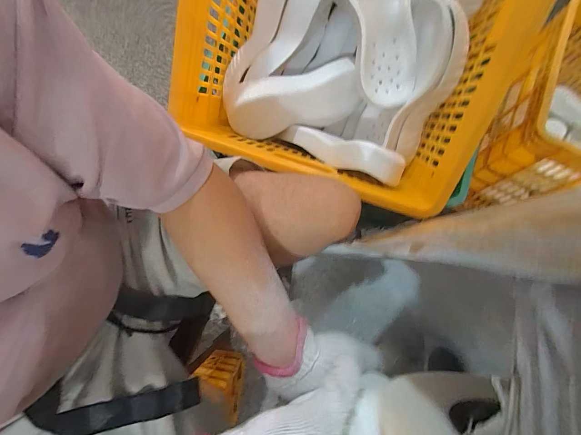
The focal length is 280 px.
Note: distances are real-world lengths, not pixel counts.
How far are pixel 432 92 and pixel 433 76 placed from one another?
28mm

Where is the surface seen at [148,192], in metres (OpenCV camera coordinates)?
(-0.121, -0.021, 0.236)

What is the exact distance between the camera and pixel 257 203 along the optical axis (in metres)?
0.326

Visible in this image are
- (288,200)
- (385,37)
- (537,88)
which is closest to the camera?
(288,200)

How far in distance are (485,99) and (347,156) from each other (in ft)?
0.724

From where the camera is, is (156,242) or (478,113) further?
(478,113)

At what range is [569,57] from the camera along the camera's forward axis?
0.851 metres

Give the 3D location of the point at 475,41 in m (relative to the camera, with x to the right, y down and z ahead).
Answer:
(0.331, -0.317, 0.494)

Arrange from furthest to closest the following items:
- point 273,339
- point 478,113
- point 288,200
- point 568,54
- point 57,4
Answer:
1. point 568,54
2. point 478,113
3. point 288,200
4. point 273,339
5. point 57,4

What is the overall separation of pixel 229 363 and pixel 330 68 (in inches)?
32.97

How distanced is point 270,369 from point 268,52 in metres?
0.541

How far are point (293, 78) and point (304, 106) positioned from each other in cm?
5.6

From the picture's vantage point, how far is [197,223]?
27.8 cm

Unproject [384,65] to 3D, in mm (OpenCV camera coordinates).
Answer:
(181, -292, 529)

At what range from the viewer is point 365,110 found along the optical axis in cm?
60.4

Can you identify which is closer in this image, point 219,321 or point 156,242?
point 156,242

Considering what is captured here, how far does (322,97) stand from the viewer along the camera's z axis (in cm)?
55.1

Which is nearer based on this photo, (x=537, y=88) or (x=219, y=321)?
(x=537, y=88)

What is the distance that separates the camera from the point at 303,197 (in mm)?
324

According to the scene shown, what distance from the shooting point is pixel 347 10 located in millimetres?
570

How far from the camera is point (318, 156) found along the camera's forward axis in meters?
0.560

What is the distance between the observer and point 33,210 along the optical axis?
0.562ft

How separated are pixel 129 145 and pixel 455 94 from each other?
0.556 meters
